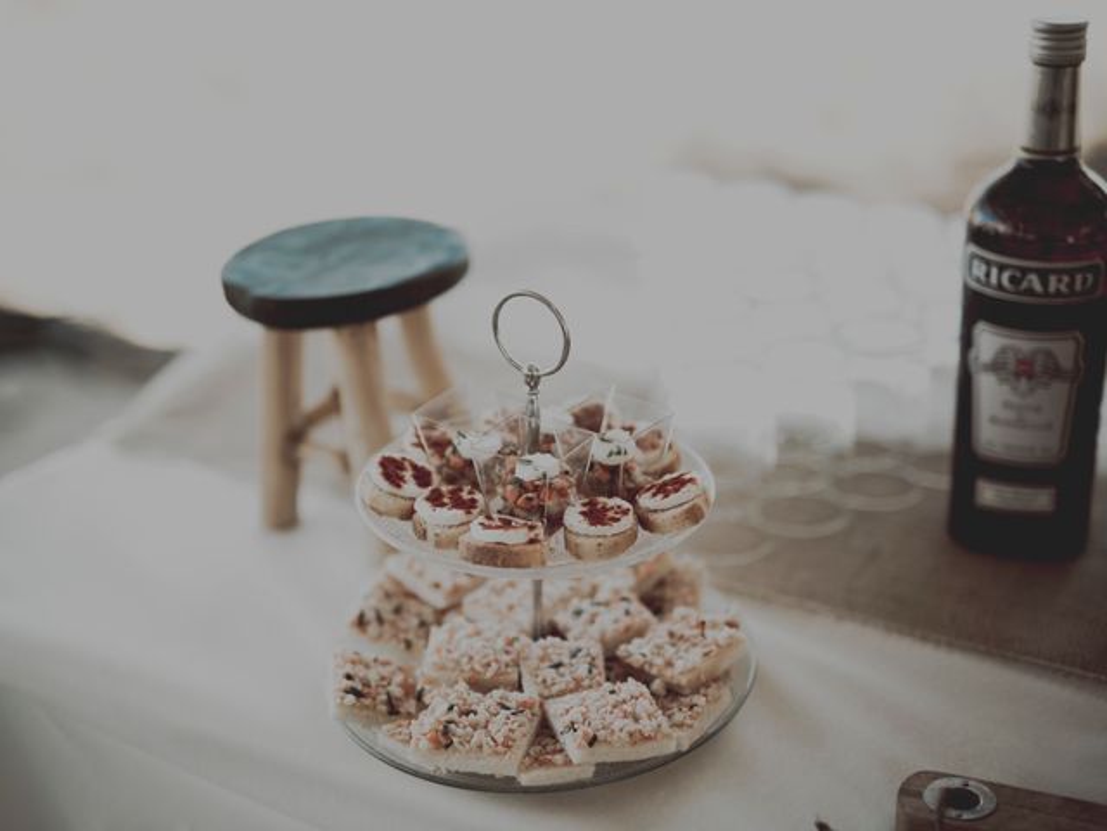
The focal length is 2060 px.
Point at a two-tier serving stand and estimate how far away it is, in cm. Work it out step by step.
Position in the image: (540, 575)
Opposite edges: (516, 291), (561, 790)
Apparent size = √((561 - 516)² + (790 - 291)²) = 501 px
Real size ≈ 27.3 cm
Distance from the camera = focal length × real size / apparent size = 2060 × 27.3 / 501 = 112.3 cm
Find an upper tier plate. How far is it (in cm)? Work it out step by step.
Position in the image: (556, 549)
Opposite edges: (379, 535), (694, 532)
Apparent size = √((694 - 379)² + (535 - 532)²) = 315 px
Real size ≈ 17.1 cm
Distance from the camera = focal length × real size / apparent size = 2060 × 17.1 / 315 = 111.8 cm
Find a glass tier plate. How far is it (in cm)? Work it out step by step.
Position in the image: (601, 773)
Opposite edges: (362, 748), (746, 700)
Apparent size = √((746 - 362)² + (748 - 700)²) = 387 px
Real size ≈ 21.2 cm
Distance from the camera = focal length × real size / apparent size = 2060 × 21.2 / 387 = 112.8 cm
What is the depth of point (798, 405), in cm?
152.3
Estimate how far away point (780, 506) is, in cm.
141.4
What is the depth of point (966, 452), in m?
1.304
